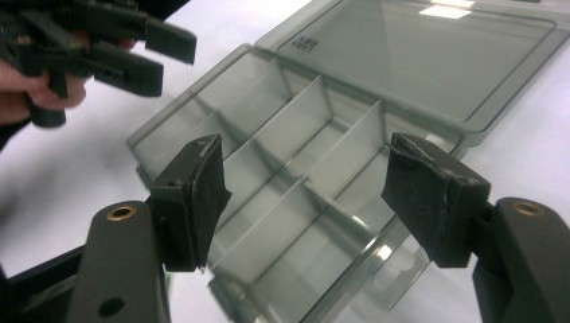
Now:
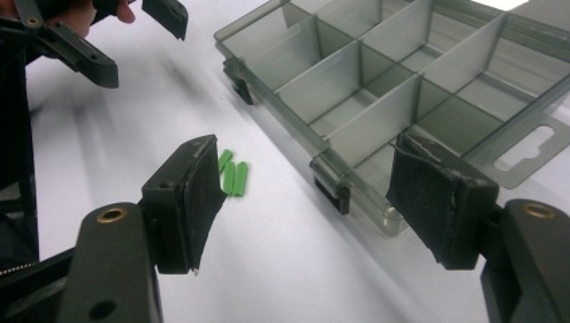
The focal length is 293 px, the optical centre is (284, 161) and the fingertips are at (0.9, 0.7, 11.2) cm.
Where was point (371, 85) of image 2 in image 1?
[282, 173]
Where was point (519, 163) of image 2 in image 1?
[397, 277]
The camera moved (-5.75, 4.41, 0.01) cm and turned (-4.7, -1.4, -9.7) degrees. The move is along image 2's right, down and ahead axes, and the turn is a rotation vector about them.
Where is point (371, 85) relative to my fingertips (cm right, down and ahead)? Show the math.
Match in image 1: (282, 173)
Lens distortion: small
With the camera's turn undone = (282, 173) rotated by (4.7, 1.4, 9.7) degrees = (289, 149)
Parallax in x = 289 − 371 = -82 px
Pixels from centre = 289 − 284 = 5 px
Depth = (focal length × move right − pixels from centre × move ahead) ÷ parallax = (293 × (-5.75) − 5 × 0.01) ÷ (-82) = (-1684.75 − 0.05) ÷ (-82) = -1684.8 ÷ (-82) = 20.5 cm
Right of the camera = (x − centre x) × depth ÷ focal length = (371 − 284) × 20.5 ÷ 293 = 6.1 cm
Down from the camera = (y − centre y) × depth ÷ focal length = (85 − 161) × 20.5 ÷ 293 = -5.3 cm
Offset = (right, down, depth) − fingertips = (6.1, -5.3, 20.5) − (0.9, 0.7, 11.2) = (5.2, -6.0, 9.3) cm
Between the fingers? no
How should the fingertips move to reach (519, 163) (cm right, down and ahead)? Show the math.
Match in image 1: (397, 277)
Lens distortion: small
With the camera's turn undone = (397, 277) rotated by (4.7, 1.4, 9.7) degrees = (383, 268)
Parallax in x = 383 − 519 = -136 px
Pixels from centre = 383 − 284 = 99 px
Depth = (focal length × move right − pixels from centre × move ahead) ÷ parallax = (293 × (-5.75) − 99 × 0.01) ÷ (-136) = (-1684.75 − 0.99) ÷ (-136) = -1685.74 ÷ (-136) = 12.4 cm
Right of the camera ≈ 10.1 cm
Down from the camera ≈ 0.1 cm
Offset = (right, down, depth) − fingertips = (10.1, 0.1, 12.4) − (0.9, 0.7, 11.2) = (9.2, -0.6, 1.2) cm
Between the fingers? no
